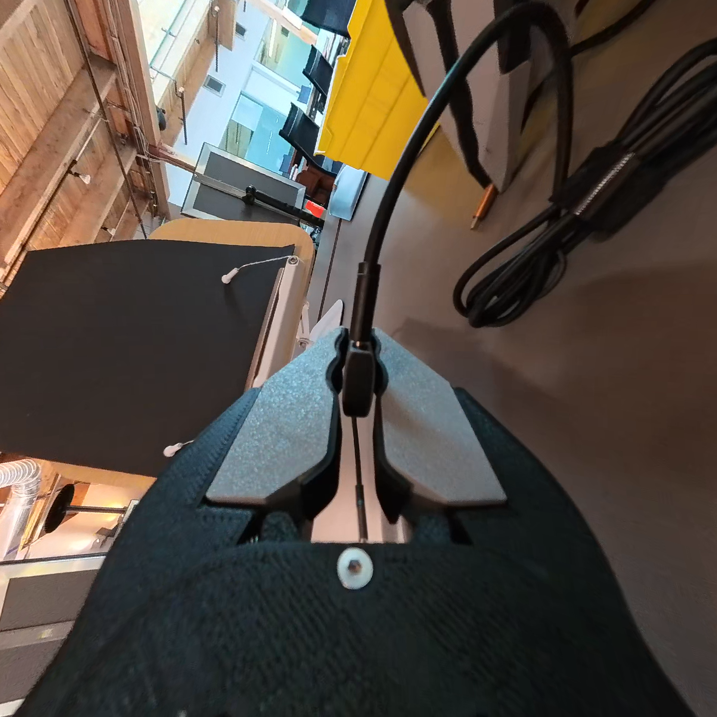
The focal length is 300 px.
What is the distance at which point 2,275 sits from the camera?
10.302 ft

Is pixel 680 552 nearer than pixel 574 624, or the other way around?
pixel 574 624

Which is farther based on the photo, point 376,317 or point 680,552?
point 376,317

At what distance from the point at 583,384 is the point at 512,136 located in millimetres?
135

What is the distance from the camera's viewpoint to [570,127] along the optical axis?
13.6 centimetres

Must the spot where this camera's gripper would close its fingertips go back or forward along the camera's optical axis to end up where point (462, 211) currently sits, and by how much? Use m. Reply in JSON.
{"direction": "forward", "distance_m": 0.076}

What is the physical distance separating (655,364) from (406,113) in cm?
30.9

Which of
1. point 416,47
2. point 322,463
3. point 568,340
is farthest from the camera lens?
point 416,47

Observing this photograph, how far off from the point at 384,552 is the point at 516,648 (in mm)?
21

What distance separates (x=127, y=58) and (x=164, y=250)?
5718mm

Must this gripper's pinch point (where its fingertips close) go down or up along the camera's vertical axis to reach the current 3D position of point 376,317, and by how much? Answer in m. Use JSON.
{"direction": "up", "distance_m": 0.029}

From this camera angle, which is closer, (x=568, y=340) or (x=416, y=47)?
(x=568, y=340)

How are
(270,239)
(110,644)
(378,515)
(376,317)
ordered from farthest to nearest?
(270,239), (376,317), (378,515), (110,644)

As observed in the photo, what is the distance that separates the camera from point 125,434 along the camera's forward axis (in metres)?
0.310

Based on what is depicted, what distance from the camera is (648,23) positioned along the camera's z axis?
134 millimetres

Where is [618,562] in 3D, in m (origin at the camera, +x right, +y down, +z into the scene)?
(0.082, 0.065, 0.095)

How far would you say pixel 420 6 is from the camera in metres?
0.149

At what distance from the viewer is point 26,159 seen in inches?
130.66

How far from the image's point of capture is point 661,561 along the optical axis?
8.7 cm

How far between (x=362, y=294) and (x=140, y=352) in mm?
355

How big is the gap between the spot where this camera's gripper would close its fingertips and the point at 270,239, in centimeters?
30.5

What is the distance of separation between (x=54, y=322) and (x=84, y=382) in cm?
12.1

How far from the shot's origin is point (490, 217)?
0.644 feet

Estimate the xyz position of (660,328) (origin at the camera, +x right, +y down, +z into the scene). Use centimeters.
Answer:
(10.2, -1.0, 10.2)

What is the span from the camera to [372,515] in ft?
0.745

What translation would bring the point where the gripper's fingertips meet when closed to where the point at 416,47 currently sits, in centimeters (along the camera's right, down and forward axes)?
(3.2, -15.6, 1.2)

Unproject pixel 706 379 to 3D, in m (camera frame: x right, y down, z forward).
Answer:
(0.103, 0.006, 0.089)
